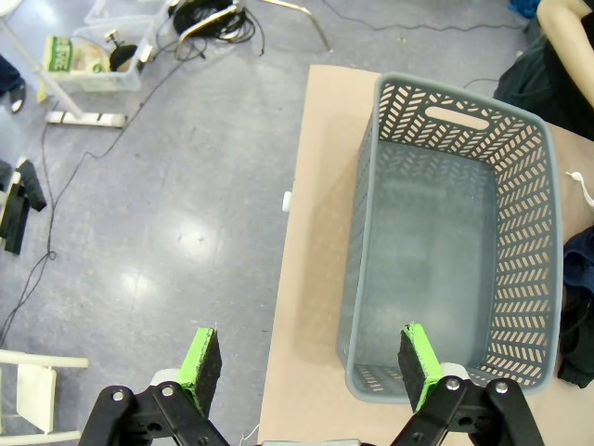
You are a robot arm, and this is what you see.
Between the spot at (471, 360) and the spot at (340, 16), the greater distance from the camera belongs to the spot at (340, 16).
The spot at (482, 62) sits 1.53 m from the camera.
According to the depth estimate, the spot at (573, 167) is 0.43 m from the camera.
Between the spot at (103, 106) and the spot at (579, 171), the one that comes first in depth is the spot at (579, 171).
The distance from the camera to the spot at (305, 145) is 0.42 m.
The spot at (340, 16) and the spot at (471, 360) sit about 1.74 m from each other.
